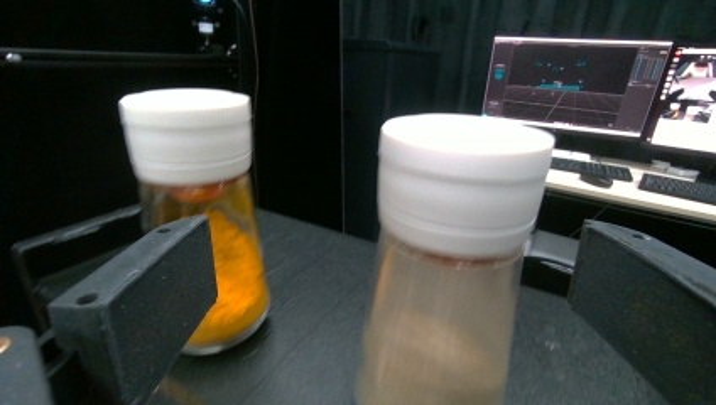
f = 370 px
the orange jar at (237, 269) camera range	7.5 inches
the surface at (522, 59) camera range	61.7 inches
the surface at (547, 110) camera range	61.8 inches
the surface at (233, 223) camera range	7.2 inches
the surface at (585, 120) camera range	59.5 inches
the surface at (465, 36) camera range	73.4 inches
